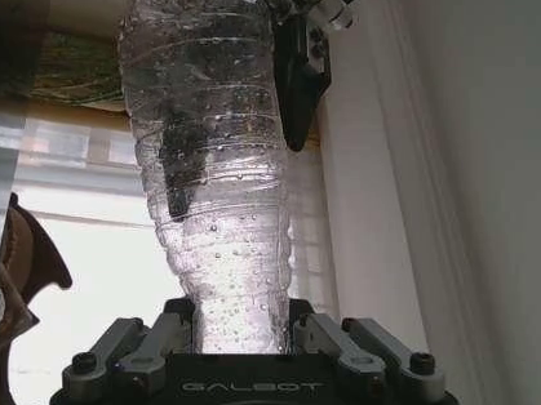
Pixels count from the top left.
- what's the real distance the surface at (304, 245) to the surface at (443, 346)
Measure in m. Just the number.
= 1.12
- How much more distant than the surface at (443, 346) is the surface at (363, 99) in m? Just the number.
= 0.70
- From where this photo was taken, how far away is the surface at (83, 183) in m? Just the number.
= 2.68
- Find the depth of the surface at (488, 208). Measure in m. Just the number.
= 2.12
